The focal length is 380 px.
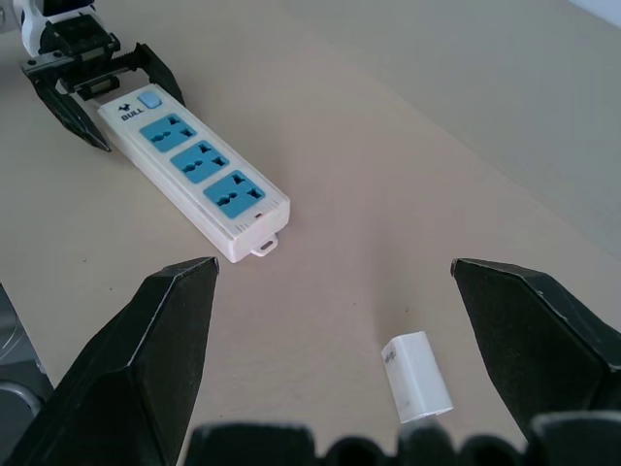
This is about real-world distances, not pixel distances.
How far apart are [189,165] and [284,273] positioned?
9.9 centimetres

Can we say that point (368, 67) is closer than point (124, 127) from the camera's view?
No

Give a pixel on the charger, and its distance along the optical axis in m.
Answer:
[416,376], 0.207 m

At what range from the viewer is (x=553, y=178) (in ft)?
1.15

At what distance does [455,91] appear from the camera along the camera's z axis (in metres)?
0.41

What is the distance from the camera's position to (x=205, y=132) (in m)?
0.28

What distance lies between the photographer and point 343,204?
0.30m

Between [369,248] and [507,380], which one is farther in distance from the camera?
[369,248]

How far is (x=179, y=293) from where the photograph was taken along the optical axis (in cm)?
7.6

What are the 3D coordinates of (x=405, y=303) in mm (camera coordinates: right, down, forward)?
(69, 50, 265)

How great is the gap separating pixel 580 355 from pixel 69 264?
279mm

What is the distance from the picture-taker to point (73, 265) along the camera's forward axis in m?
0.25

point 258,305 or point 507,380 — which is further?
point 258,305

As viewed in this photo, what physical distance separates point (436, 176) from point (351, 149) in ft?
0.25

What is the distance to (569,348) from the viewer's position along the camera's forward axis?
0.204ft

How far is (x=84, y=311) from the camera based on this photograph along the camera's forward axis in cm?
23.9

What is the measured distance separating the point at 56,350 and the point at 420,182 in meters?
0.29

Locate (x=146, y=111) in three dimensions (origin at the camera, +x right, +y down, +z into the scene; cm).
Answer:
(-12.0, -9.1, 28.7)
